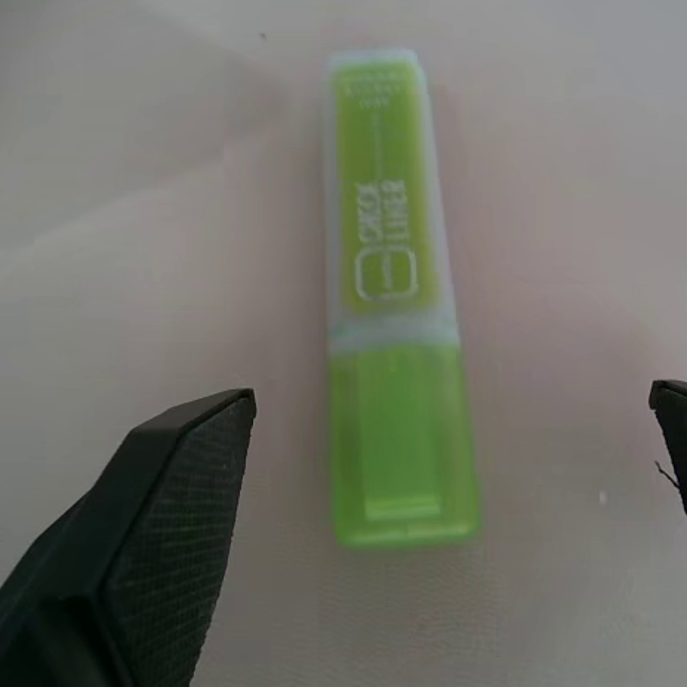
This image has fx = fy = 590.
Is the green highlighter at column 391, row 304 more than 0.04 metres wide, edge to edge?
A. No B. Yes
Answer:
A
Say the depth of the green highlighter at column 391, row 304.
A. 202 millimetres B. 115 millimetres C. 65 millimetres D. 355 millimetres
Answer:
B
